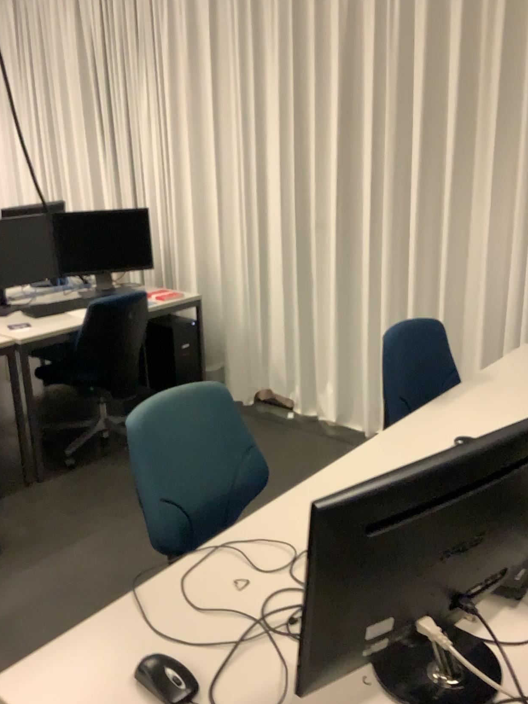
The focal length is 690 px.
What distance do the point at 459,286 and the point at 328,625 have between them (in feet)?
8.37

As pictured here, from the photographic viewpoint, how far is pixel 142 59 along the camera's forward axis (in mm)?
4157

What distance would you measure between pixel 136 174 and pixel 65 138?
0.72 metres

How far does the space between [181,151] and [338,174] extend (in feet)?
3.79

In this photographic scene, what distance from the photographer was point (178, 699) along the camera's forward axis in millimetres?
1019

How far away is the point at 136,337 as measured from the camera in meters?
3.50

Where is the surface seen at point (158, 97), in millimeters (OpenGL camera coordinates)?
(-637, 1546, -4162)

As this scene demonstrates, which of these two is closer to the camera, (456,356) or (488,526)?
(488,526)

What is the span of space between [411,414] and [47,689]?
147 centimetres

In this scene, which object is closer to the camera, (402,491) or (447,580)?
(402,491)

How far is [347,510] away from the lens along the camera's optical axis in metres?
0.84

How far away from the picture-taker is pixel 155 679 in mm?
1040

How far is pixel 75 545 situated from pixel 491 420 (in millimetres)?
1724

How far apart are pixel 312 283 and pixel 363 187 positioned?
61cm

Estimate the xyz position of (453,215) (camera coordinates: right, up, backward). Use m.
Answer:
(0.86, 0.62, -3.14)

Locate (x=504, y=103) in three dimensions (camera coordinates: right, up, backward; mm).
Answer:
(1006, 1037, -2873)

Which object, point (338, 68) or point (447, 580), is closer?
point (447, 580)

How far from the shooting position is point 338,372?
12.4ft

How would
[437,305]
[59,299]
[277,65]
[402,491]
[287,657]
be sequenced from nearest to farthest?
[402,491]
[287,657]
[437,305]
[277,65]
[59,299]

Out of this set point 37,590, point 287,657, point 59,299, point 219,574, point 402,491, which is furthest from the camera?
point 59,299

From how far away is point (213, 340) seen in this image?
4.36m

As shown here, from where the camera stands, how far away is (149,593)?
1273 mm

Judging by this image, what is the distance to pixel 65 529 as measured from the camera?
291 centimetres
